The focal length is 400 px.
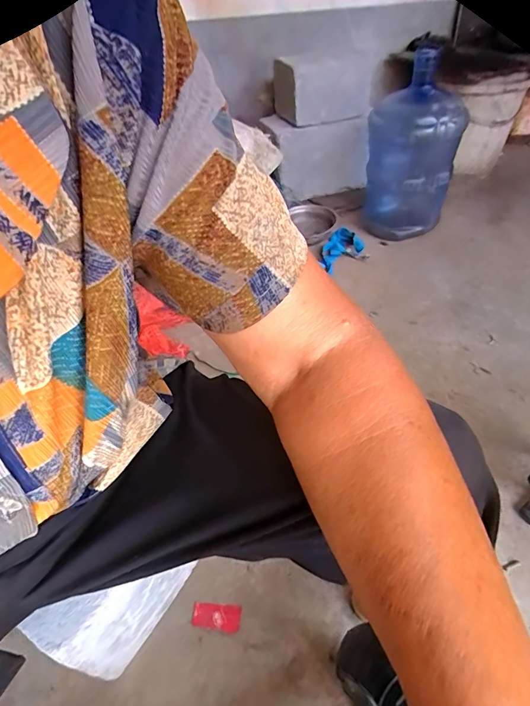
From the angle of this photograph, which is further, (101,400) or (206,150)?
(101,400)

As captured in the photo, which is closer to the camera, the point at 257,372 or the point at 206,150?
the point at 206,150

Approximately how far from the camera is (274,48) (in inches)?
51.01

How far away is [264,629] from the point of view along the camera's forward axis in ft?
1.75

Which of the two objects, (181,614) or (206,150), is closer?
(206,150)

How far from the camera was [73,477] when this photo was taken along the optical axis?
24.2 cm

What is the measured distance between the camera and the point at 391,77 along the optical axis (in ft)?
4.18

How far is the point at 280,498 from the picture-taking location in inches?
10.03

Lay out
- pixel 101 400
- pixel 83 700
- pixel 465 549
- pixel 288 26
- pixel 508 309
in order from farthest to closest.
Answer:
1. pixel 288 26
2. pixel 508 309
3. pixel 83 700
4. pixel 101 400
5. pixel 465 549

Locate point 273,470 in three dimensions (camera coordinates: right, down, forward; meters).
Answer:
(0.005, 0.078, 0.264)

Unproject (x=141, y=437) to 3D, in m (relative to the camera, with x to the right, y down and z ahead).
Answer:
(-0.096, 0.066, 0.311)

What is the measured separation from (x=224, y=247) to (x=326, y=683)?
0.56 meters

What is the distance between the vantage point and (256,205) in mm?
189

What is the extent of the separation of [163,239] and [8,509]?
0.556ft

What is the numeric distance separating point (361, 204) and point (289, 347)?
1189 millimetres

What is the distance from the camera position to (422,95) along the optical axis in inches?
36.64

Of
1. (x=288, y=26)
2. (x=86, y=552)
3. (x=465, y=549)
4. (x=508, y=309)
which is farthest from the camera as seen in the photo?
(x=288, y=26)

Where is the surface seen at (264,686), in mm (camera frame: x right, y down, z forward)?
(0, 411, 490)

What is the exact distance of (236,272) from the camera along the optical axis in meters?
0.19

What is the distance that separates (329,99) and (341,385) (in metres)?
1.27

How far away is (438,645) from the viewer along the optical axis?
129 millimetres

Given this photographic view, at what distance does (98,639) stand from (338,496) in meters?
0.40

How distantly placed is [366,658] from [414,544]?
328 mm
